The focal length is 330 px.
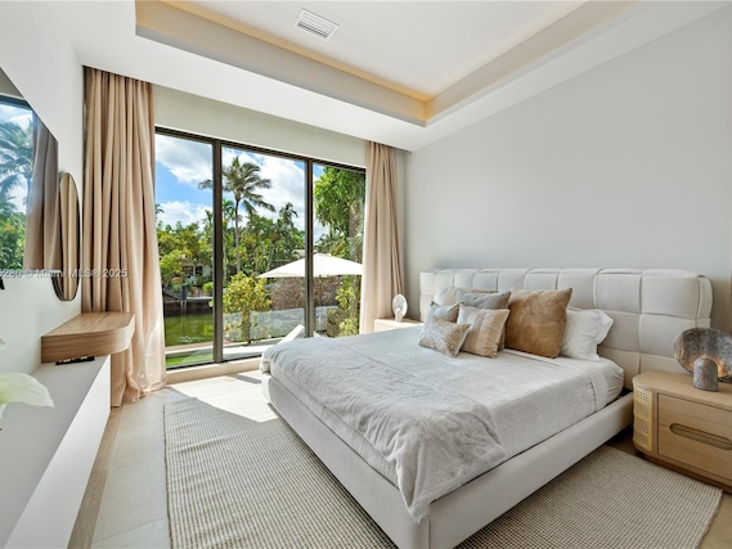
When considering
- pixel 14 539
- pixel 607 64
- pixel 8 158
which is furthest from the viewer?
pixel 607 64

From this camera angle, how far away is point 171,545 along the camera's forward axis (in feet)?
4.62

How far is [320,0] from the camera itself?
236cm

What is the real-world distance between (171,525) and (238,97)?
3.21 m

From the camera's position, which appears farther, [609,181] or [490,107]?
[490,107]

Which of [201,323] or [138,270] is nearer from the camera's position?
[138,270]

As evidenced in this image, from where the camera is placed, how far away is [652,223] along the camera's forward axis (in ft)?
7.67

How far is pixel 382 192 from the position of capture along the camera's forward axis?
14.6ft

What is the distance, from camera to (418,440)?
1.21m

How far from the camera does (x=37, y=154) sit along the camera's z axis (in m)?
1.51

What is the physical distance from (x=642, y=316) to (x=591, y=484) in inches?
47.4

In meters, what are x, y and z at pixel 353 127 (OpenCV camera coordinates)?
(-0.14, -1.70, 3.76)

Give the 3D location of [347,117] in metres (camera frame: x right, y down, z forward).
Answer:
(-0.19, -1.67, 3.47)

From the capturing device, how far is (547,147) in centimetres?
294

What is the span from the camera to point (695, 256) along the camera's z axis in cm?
215

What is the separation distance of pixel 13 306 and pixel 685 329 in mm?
3551

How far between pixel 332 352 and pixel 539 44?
2969 mm

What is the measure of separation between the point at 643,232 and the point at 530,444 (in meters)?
1.91

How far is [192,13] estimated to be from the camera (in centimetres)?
248

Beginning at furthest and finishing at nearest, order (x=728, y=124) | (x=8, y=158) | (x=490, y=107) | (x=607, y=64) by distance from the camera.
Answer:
(x=490, y=107), (x=607, y=64), (x=728, y=124), (x=8, y=158)

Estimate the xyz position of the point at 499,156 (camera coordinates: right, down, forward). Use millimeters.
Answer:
(1400, -1235, 3358)

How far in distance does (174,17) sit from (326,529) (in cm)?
341

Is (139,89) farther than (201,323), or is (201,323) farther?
(201,323)
